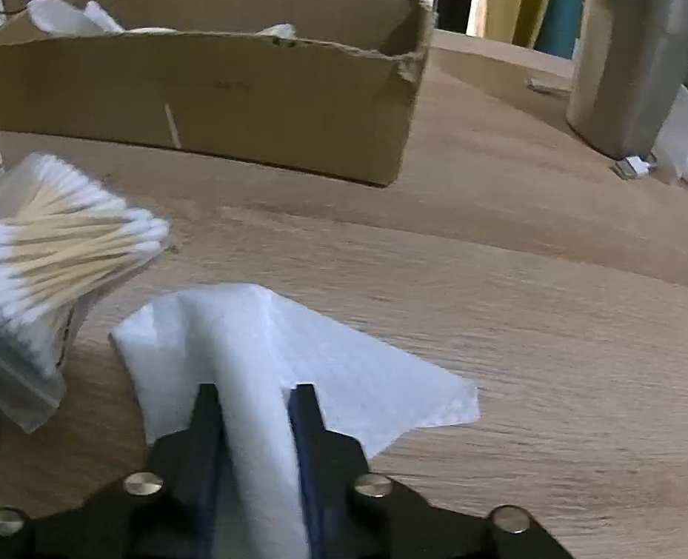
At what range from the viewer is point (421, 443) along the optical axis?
0.423 ft

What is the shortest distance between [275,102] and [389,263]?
0.272ft

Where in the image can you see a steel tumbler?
(632, 46)

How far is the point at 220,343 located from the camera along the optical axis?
0.379ft

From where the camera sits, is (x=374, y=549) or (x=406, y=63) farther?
(x=406, y=63)

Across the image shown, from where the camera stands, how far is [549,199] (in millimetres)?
225

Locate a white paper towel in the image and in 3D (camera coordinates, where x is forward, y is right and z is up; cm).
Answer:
(261,357), at (11.4, -2.1, -2.0)

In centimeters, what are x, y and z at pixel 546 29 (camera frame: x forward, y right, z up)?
(84.4, 48.1, 54.3)

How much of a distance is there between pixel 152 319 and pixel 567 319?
0.510ft

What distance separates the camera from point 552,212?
0.22m

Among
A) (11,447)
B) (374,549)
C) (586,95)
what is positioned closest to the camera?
(374,549)

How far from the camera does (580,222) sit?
0.705ft

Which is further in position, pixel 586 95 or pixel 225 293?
pixel 586 95

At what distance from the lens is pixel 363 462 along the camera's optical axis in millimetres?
90

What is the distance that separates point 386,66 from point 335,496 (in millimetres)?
147

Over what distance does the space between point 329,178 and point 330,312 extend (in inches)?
3.13

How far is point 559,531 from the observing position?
0.11 m

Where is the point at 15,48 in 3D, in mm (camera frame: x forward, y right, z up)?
(169, -164, 124)

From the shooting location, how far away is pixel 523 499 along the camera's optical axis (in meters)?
0.12
